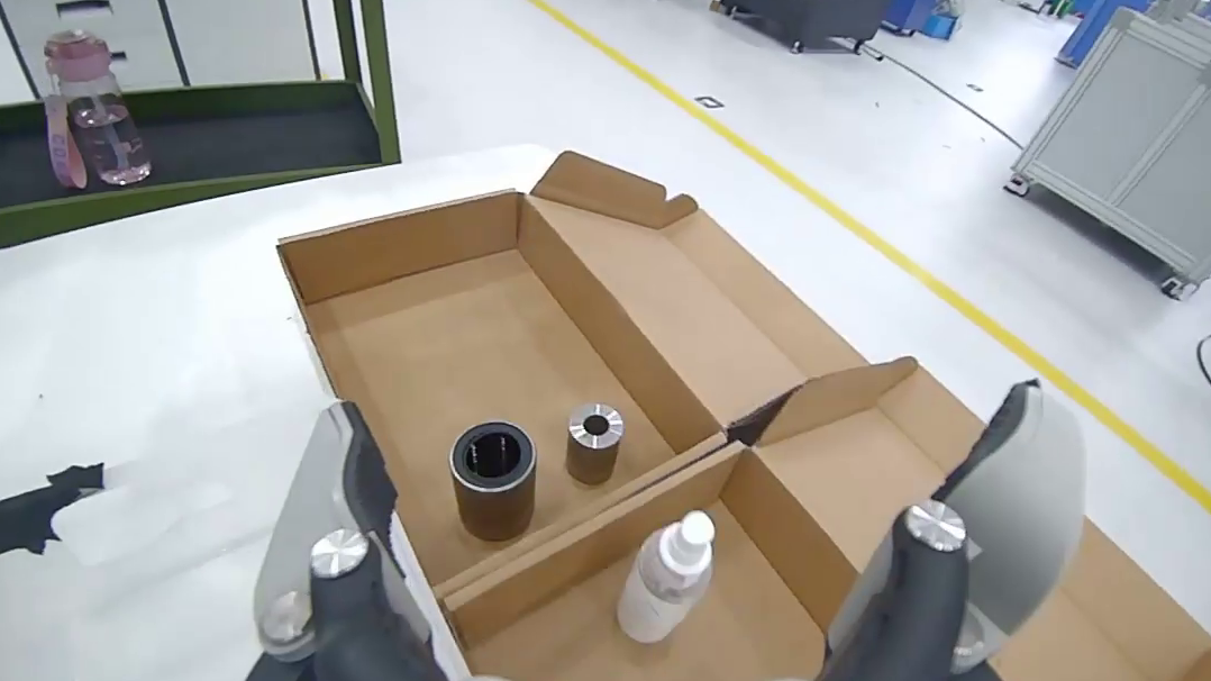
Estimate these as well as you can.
Poking the green cart so it moves toward the image's vertical centre line: right or left side? -> left
Which piece, right or left, would the green cart land in if the picture were sliced top to bottom at a point between the dark hollow cylinder seen at (493, 480) and the green cart? -> left
Suppose we store range-from-camera for the dark hollow cylinder seen at (493, 480) and the green cart. Which gets the minimum of the two ranges, the green cart or the dark hollow cylinder seen at (493, 480)? -> the dark hollow cylinder
